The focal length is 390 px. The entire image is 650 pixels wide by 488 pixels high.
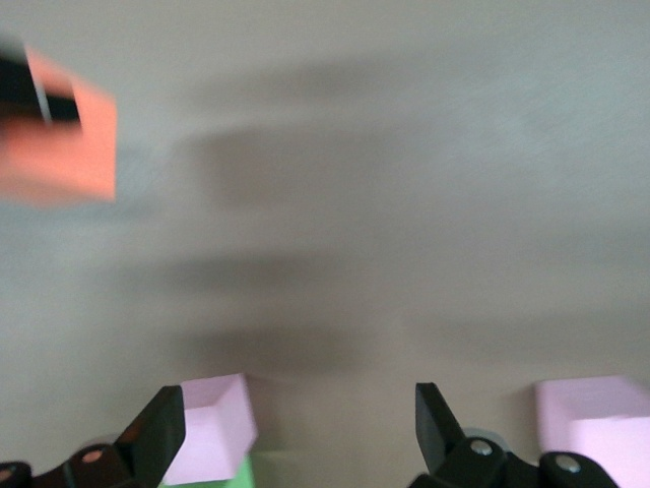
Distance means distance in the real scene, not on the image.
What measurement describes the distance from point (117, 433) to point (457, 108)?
43.1cm

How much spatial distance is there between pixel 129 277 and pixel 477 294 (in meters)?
0.308

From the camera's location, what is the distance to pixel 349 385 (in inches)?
13.74

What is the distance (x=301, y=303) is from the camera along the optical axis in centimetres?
34.3

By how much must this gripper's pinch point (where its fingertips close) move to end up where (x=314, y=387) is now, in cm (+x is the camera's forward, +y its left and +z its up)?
(19.0, 0.1, -6.8)

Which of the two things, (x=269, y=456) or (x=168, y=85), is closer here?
(x=168, y=85)

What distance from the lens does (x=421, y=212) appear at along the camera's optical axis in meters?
0.320

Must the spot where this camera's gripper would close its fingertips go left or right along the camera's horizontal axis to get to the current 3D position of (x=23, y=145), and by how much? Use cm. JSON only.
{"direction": "left", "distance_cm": 14.2}

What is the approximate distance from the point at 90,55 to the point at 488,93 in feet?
1.076

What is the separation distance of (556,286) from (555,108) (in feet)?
0.456

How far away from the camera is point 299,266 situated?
33.9cm

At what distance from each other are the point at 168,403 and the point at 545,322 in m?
0.300

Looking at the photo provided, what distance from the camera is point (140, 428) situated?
116 millimetres

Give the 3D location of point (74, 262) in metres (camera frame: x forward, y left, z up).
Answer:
(0.363, 0.235, -0.016)

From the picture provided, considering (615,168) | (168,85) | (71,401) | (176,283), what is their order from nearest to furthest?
(615,168), (168,85), (176,283), (71,401)

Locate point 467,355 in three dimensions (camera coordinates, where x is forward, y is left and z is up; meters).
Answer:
(0.332, -0.119, -0.093)

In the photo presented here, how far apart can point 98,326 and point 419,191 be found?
32.1cm

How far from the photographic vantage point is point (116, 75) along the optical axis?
0.330 m

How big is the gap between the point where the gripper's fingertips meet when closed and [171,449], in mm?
53

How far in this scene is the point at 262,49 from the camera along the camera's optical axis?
1.035 feet

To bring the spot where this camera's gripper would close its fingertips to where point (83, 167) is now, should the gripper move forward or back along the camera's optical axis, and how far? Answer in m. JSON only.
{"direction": "forward", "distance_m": 0.058}

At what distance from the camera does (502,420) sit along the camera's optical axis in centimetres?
33.6

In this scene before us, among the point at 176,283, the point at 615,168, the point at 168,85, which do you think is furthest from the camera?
the point at 176,283

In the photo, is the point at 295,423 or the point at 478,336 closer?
the point at 478,336

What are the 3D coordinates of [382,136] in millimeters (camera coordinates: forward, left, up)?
(315, -44, 87)

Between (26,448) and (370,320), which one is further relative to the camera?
(26,448)

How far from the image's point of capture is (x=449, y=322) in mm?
330
